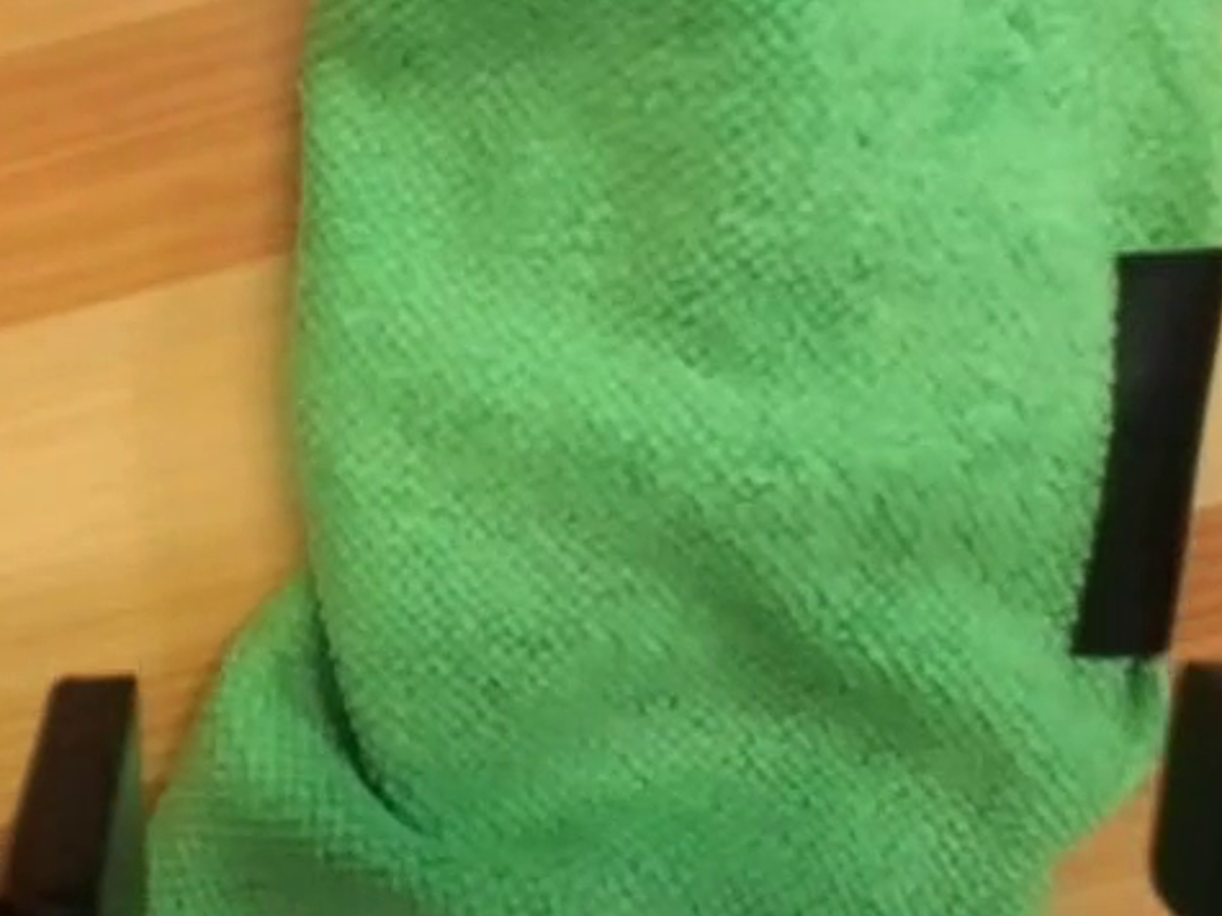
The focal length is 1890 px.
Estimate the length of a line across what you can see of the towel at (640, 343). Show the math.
Actual span ≈ 10.6 cm
Opposite edges: (295, 290), (1195, 428)
Span in the image = √((1195 − 295)² + (428 − 290)²) = 911 px
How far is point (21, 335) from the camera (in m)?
0.232
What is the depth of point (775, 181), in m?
0.202
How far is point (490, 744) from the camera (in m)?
0.225
